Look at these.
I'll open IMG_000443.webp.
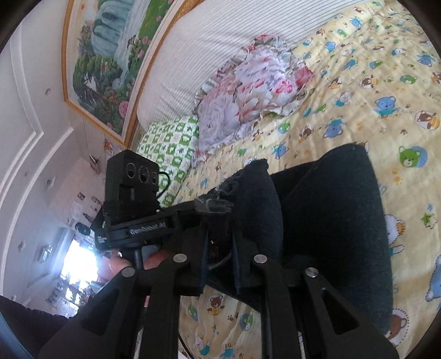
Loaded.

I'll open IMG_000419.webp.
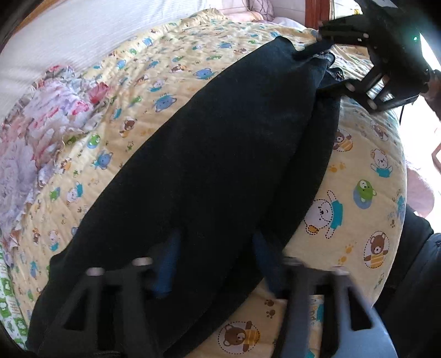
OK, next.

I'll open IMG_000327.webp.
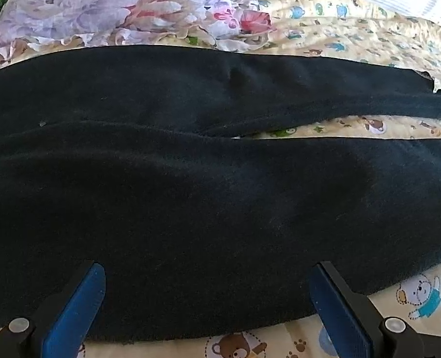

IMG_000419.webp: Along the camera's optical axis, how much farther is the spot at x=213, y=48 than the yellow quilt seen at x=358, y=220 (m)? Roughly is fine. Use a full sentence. The spot at x=213, y=48 sits deeper in the scene than the yellow quilt seen at x=358, y=220, by 0.16 meters.
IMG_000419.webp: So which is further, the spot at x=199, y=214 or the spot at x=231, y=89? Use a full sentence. Looking at the spot at x=199, y=214 and the spot at x=231, y=89, the one further back is the spot at x=231, y=89.
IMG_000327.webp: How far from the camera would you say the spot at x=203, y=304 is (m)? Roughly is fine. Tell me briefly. The depth of the spot at x=203, y=304 is 0.14 meters.
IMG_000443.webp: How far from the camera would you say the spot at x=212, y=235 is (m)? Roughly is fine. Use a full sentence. The camera sees the spot at x=212, y=235 at a depth of 0.11 meters.
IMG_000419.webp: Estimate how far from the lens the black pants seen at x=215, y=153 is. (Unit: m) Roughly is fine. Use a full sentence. The distance from the camera to the black pants seen at x=215, y=153 is 0.12 meters.
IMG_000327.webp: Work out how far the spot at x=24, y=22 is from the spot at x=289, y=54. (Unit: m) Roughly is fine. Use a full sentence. Measured in 3D, the distance from the spot at x=24, y=22 to the spot at x=289, y=54 is 0.37 meters.
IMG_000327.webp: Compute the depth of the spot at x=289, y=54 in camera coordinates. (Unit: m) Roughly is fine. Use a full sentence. The spot at x=289, y=54 has a depth from the camera of 0.36 meters.
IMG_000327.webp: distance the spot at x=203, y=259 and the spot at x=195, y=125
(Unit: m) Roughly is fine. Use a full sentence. distance from the spot at x=203, y=259 to the spot at x=195, y=125 is roughly 0.12 meters
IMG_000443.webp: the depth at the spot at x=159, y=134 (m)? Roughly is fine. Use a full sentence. The spot at x=159, y=134 lies at roughly 0.67 meters from the camera.
